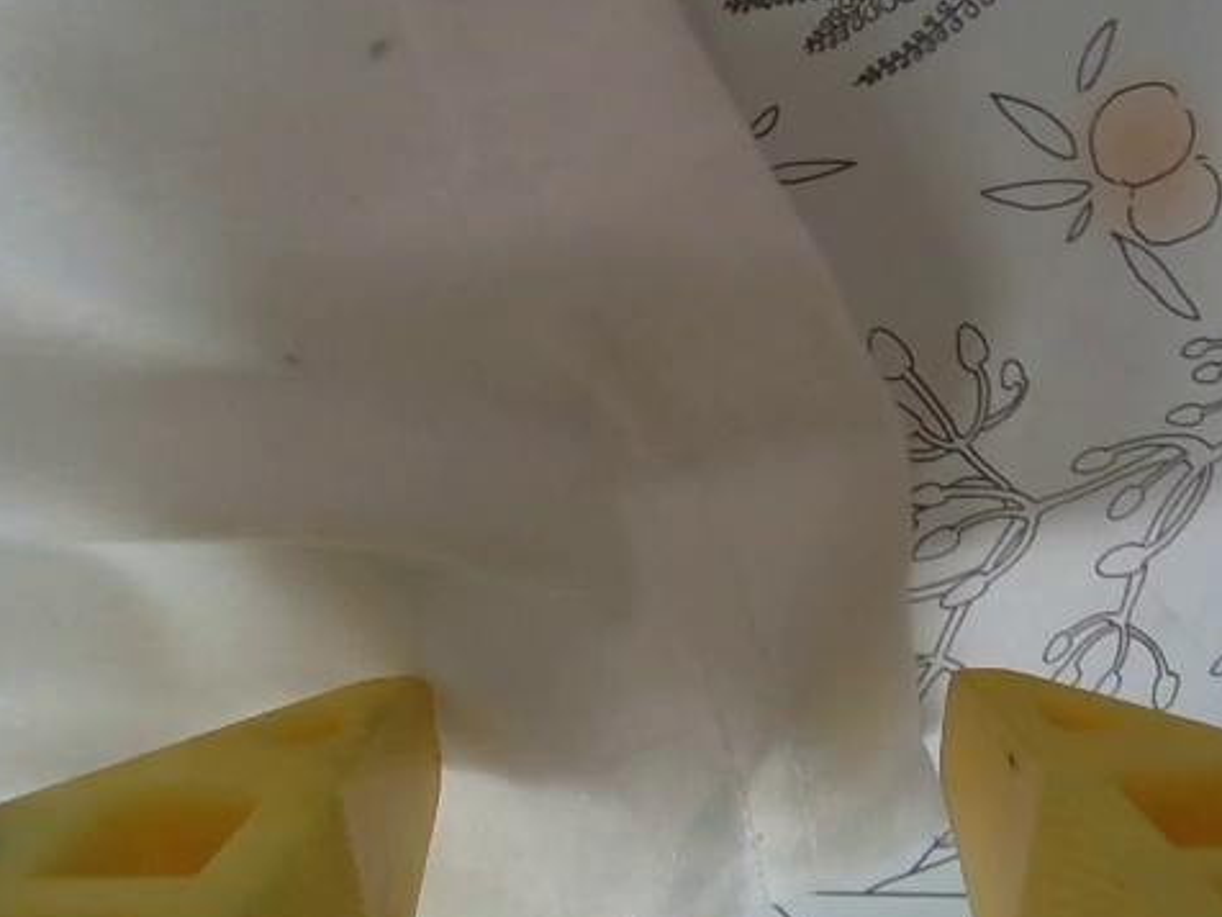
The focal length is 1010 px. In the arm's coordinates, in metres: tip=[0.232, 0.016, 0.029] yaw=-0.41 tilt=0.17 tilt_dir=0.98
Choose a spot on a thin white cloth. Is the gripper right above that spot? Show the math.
Thin white cloth: pixel (345, 301)
Where the gripper would land: (687, 642)
Error right in the picture ≈ -0.032 m
Error up in the picture ≈ 0.038 m
Picture right, in the arm's axes = (cos(yaw), sin(yaw)) = (cos(-0.41), sin(-0.41)) = (0.917, -0.399)
Picture up, in the arm's axes = (-sin(yaw), cos(yaw)) = (0.399, 0.917)
Move = error right × picture right + error up × picture up = -0.032 × (0.917, -0.399) + 0.038 × (0.399, 0.917) = (-0.014, 0.048) m
Target = tip + move = (0.232, 0.016) + (-0.014, 0.048) = (0.218, 0.064) m
Length of the move = √((-0.014)² + 0.048²) = 0.050 m
Lined up (within 0.02 m)? 0.050 ≥ 0.02, so no
